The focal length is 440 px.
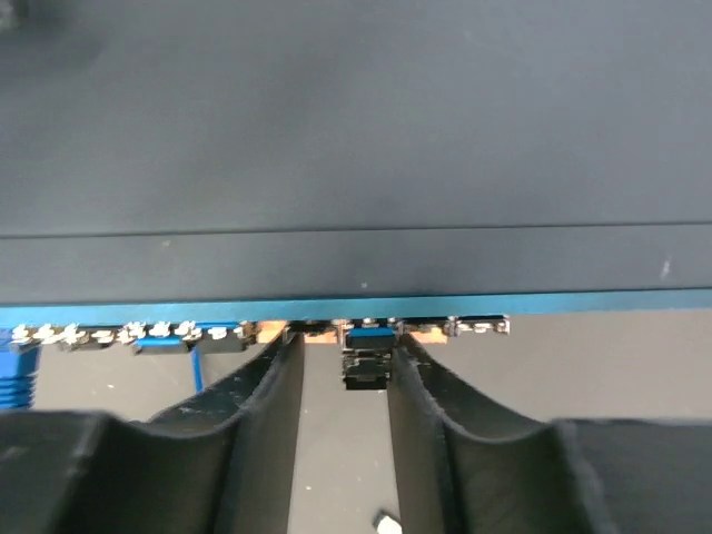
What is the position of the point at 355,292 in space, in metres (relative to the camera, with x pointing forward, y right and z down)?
(0.101, 0.000, 0.005)

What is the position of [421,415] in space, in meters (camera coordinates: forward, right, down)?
(0.083, 0.012, 0.028)

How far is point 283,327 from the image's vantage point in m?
0.12

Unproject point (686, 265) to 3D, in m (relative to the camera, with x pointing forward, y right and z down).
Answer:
(0.104, 0.080, -0.001)

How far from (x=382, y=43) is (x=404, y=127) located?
0.02 metres

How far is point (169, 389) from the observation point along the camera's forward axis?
0.39 m

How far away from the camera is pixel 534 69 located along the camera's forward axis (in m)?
0.11

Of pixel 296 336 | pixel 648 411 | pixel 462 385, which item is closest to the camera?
pixel 462 385

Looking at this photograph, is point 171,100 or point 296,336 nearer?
point 171,100

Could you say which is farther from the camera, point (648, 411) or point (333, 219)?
point (648, 411)

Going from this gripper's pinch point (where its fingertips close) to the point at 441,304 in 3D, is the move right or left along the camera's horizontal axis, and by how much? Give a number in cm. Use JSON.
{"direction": "right", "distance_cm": 2.4}

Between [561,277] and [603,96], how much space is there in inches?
1.81

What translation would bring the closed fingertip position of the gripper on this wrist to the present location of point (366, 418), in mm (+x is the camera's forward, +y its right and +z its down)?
(243, 13, 113)

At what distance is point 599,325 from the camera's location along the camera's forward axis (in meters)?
0.41

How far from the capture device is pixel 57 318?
0.327ft

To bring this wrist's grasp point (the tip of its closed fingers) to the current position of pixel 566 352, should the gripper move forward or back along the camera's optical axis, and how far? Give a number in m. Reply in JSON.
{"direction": "forward", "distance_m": 0.261}

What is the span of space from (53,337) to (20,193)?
0.04 m

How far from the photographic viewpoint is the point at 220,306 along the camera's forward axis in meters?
0.10

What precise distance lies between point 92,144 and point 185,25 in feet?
0.12

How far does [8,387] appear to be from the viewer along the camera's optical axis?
11.9 cm

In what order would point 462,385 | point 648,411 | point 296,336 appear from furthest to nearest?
1. point 648,411
2. point 296,336
3. point 462,385

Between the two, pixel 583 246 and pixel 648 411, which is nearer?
pixel 583 246

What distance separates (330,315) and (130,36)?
0.269 feet

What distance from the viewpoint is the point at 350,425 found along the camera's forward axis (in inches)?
15.39

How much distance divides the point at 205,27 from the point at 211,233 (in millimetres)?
50

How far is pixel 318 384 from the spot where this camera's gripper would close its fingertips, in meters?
0.26

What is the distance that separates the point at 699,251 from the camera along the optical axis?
10.4 centimetres
